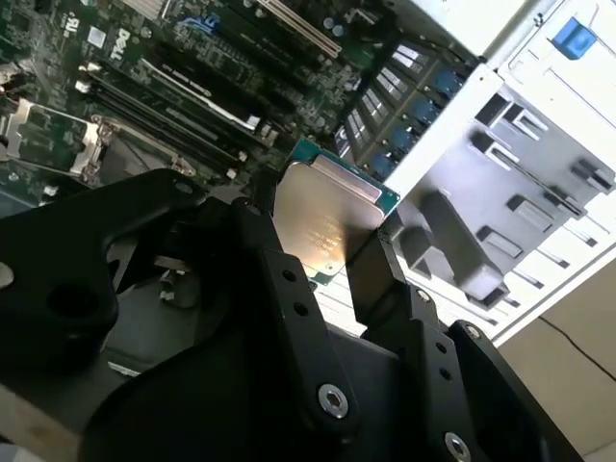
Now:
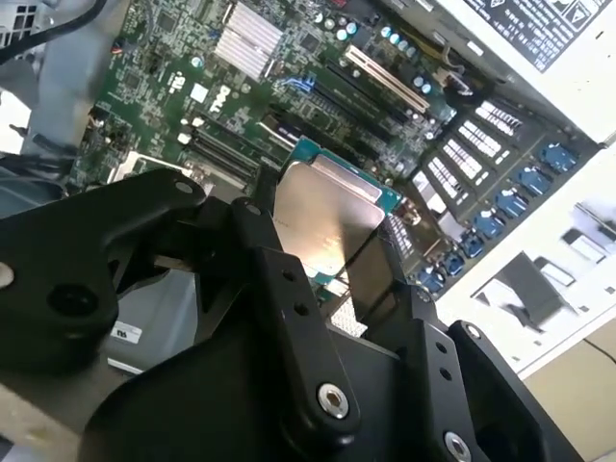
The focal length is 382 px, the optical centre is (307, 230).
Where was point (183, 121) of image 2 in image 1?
[80, 68]
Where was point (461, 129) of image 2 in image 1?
[379, 77]
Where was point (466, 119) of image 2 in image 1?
[383, 66]
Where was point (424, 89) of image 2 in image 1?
[336, 32]
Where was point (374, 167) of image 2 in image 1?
[294, 123]
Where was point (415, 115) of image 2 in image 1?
[328, 61]
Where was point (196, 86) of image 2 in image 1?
[92, 29]
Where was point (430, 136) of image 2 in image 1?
[350, 87]
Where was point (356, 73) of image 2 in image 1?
[259, 13]
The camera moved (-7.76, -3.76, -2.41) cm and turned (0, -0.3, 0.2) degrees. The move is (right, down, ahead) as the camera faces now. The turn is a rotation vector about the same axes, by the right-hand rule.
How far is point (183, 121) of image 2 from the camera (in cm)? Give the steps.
Match in image 1: (80, 68)
Lens distortion: small
Corrected for the turn = (80, 68) rotated by (0, 0.3, -0.2) degrees = (82, 69)
Parallax in x = 82 - 183 = -101 px
Pixels from centre = 82 - 307 = -225 px
Depth = (focal length * move right - pixels from centre * move ahead) / parallax = (382 * (-7.76) - (-225) * (-2.41)) / (-101) = (-2964.32 - 542.25) / (-101) = -3506.57 / (-101) = 34.7 cm
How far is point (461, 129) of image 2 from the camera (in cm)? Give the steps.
Match in image 1: (379, 77)
Lens distortion: small
Corrected for the turn = (379, 77) rotated by (0, 0.3, -0.2) degrees = (381, 77)
Parallax in x = 381 - 461 = -80 px
Pixels from centre = 381 - 307 = 74 px
Depth = (focal length * move right - pixels from centre * move ahead) / parallax = (382 * (-7.76) - 74 * (-2.41)) / (-80) = (-2964.32 - (-178.34)) / (-80) = -2785.98 / (-80) = 34.8 cm
